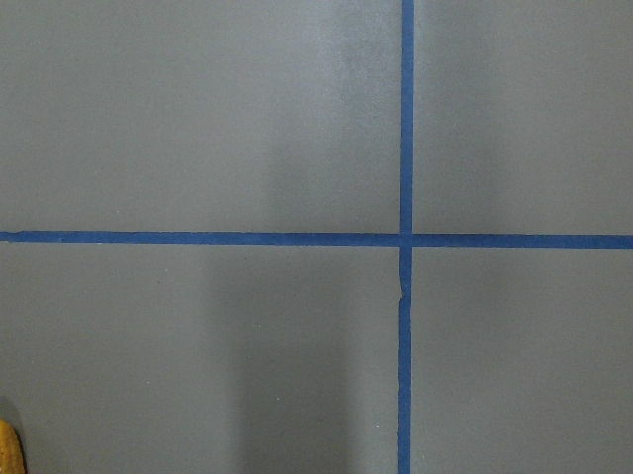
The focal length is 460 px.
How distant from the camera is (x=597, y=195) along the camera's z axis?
338 millimetres

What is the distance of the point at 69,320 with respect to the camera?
0.384 m

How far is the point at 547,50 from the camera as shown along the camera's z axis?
1.143ft

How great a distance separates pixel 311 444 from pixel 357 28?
331 millimetres

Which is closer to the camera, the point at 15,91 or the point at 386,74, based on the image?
the point at 386,74

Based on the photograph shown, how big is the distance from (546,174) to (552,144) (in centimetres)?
2.3

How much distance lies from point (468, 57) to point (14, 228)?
0.404m

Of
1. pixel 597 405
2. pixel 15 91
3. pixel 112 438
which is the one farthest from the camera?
pixel 15 91

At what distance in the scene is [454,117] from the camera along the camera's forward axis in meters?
0.354

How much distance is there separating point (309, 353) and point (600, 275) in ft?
0.735

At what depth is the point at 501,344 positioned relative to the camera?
34.0 centimetres

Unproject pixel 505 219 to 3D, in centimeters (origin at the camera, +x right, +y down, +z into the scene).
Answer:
(14.2, -1.2, 34.5)

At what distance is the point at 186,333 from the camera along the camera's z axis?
0.370 meters

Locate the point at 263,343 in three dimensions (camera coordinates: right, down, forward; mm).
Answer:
(-43, 85, 362)

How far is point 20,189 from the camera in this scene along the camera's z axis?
39.7cm

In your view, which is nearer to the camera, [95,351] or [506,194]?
[506,194]

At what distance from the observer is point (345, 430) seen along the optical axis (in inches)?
13.77

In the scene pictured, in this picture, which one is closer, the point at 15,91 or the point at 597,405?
the point at 597,405

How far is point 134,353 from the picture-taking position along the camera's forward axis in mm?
375

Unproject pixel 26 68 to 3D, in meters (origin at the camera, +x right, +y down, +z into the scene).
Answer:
(-0.259, -0.148, 0.404)

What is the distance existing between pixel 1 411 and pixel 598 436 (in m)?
0.475

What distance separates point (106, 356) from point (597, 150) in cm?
41.8

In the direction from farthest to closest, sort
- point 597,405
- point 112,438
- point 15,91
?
point 15,91 → point 112,438 → point 597,405
